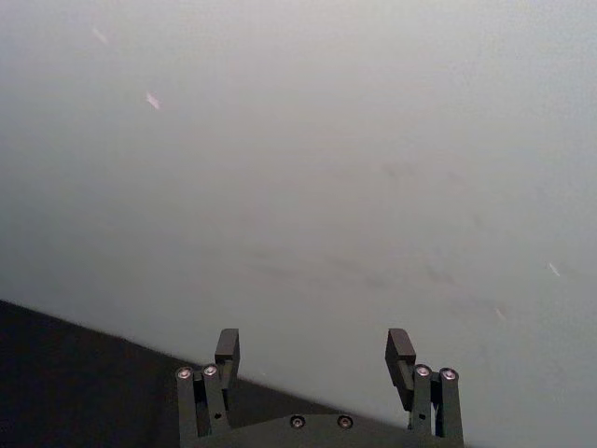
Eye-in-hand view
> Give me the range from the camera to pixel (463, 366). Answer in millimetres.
373
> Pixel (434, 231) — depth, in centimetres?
35.3
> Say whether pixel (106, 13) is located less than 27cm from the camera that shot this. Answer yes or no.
no
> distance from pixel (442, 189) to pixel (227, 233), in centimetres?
25.2
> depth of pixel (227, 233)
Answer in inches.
17.9
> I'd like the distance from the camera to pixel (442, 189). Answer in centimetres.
34.1
